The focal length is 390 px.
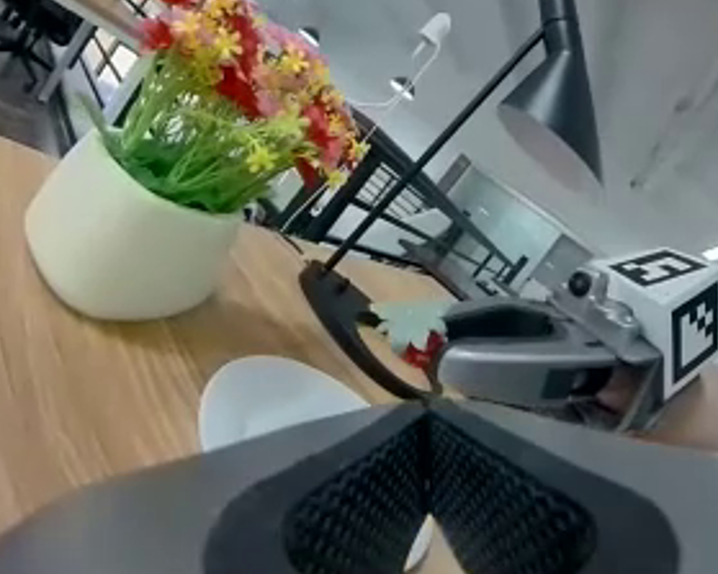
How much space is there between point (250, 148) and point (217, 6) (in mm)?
71

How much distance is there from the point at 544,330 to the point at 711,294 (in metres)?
0.114

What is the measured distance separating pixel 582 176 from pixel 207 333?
14.17 inches

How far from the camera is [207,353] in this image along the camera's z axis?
25.8cm

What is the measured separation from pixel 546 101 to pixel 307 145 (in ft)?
0.902

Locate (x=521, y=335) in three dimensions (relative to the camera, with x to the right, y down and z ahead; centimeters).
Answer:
(11.3, 3.8, 26.2)

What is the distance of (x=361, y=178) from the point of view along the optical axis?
49.20 inches

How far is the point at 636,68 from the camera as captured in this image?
2.865 metres

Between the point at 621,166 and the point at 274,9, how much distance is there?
6.513m

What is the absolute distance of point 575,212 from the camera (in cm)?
564.3

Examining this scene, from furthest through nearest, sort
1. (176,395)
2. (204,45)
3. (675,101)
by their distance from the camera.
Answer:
(675,101), (176,395), (204,45)

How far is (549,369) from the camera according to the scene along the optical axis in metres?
0.198

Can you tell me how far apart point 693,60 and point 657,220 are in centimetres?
341.6

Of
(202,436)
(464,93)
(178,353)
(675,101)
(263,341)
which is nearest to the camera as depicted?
(202,436)

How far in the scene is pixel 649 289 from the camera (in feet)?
0.666

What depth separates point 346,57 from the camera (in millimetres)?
6783

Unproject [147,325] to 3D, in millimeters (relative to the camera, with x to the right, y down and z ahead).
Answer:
(-132, 27, 239)

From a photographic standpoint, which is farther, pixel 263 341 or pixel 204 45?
pixel 263 341

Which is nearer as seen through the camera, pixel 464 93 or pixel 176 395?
pixel 176 395

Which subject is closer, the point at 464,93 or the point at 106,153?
the point at 106,153

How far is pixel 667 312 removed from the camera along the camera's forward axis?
186 mm

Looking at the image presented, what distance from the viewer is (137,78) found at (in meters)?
1.383

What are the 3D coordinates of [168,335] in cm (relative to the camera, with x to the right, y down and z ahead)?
(-12.1, 3.4, 24.6)
